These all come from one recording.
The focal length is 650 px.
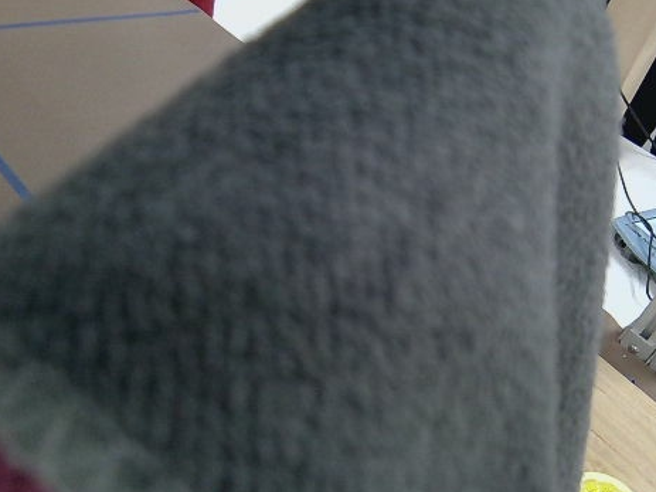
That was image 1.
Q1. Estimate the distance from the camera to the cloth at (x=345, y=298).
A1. 79 millimetres.

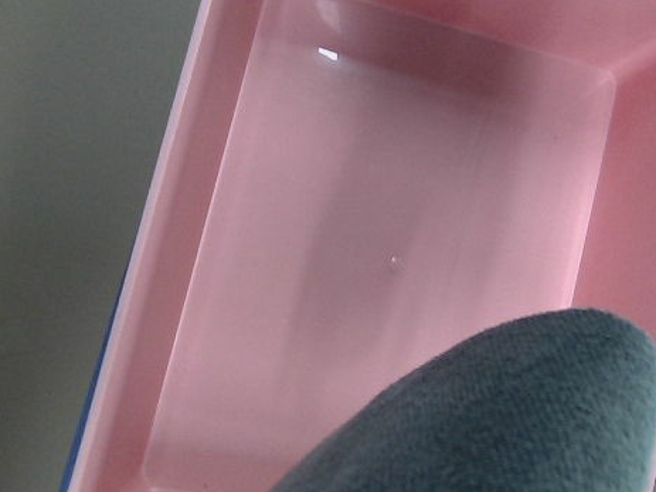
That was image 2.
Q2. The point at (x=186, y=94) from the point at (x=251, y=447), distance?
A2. 198 millimetres.

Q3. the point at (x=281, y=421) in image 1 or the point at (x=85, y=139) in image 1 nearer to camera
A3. The point at (x=281, y=421) in image 1.

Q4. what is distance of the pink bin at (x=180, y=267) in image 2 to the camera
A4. 348 millimetres.

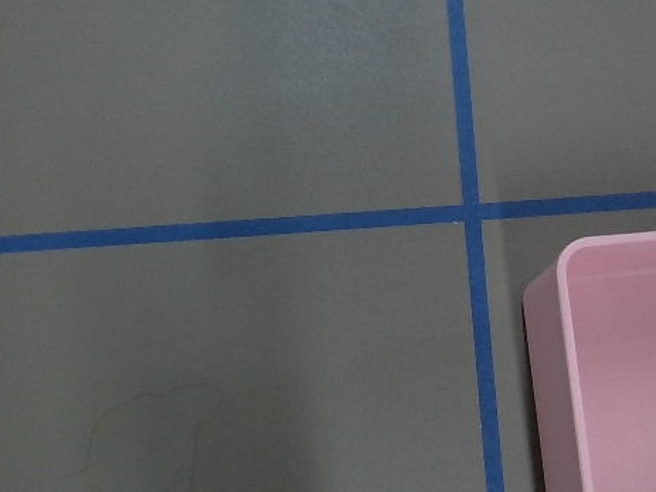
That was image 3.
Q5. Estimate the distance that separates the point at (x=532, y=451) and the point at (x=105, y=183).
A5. 294 millimetres.

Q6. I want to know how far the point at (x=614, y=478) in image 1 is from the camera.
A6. 483 millimetres.

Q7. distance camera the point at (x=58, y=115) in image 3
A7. 406 millimetres.

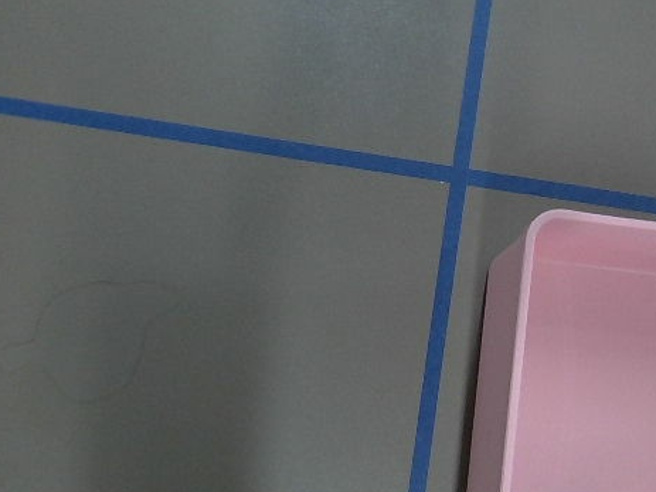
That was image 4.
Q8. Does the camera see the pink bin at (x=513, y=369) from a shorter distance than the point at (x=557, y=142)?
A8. Yes.

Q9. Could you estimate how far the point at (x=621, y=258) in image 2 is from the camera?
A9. 353 millimetres.

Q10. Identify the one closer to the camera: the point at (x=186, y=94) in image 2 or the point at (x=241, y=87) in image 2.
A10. The point at (x=186, y=94) in image 2.

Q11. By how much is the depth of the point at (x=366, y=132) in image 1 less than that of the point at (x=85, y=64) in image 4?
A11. 315 millimetres.

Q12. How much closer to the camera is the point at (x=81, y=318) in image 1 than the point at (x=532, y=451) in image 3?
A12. 288 millimetres.

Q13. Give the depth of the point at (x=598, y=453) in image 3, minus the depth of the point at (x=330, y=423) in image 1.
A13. 284 millimetres.

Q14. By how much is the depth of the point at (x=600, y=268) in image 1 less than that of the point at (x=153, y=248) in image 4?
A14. 271 millimetres.

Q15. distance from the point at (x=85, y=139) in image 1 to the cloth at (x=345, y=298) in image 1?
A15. 684 millimetres.

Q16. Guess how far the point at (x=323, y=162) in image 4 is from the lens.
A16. 395 millimetres.

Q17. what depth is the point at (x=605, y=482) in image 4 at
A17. 374 millimetres.

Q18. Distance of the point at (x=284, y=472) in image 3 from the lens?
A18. 371 millimetres.

